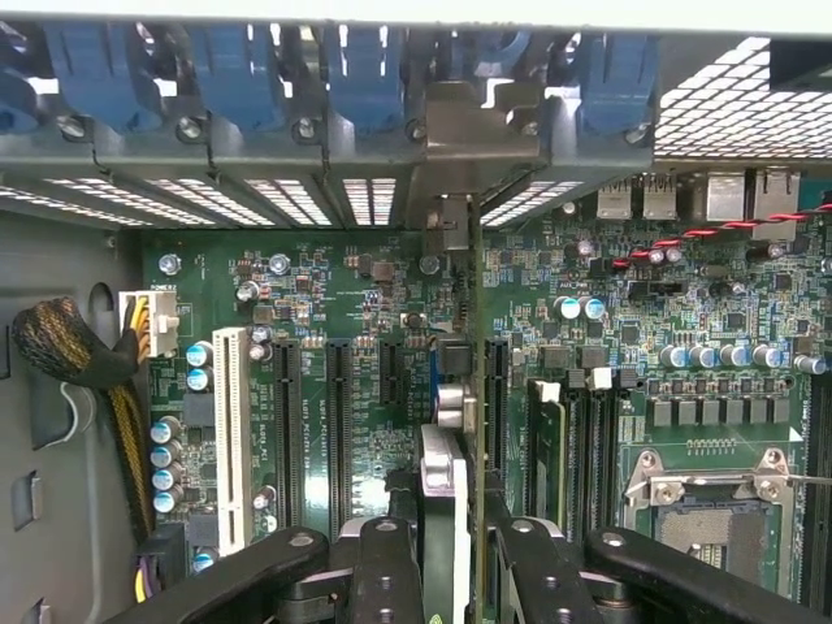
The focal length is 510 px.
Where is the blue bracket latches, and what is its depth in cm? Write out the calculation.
Pixel: (364, 65)
Opposite edges: (329, 81), (401, 78)
Size in the image = √((401 - 329)² + (81 - 78)²) = 72 px
Actual size ≈ 1.1 cm
Depth = focal length × actual size / size in the image = 510 × 1.1 / 72 = 7.8 cm
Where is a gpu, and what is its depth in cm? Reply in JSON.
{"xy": [445, 488], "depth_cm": 12.5}
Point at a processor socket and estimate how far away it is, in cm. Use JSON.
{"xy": [709, 501], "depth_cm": 21.5}
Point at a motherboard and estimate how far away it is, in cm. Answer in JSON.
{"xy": [391, 326], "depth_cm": 20.3}
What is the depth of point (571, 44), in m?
0.09
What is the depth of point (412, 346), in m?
0.20
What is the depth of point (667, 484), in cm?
21.2
